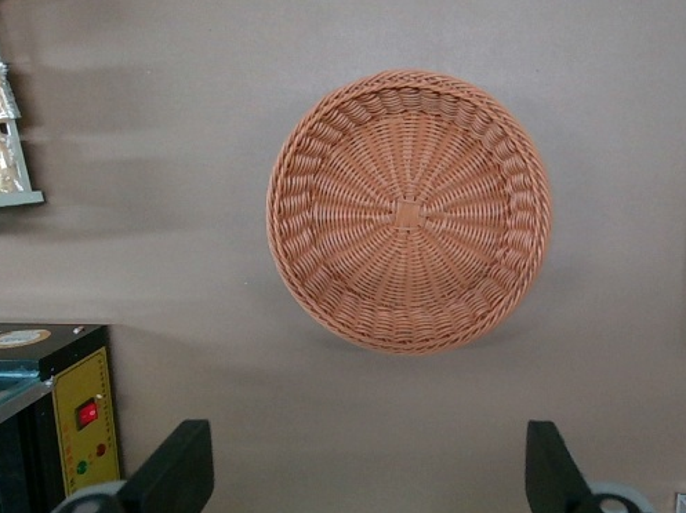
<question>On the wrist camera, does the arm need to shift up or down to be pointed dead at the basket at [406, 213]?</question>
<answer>up</answer>
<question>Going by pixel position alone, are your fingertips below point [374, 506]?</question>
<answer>no</answer>
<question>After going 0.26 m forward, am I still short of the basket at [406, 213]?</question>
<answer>yes</answer>
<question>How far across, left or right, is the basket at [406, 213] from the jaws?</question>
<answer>right by 0.007 m</answer>
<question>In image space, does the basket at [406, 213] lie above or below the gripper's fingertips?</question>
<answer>above</answer>
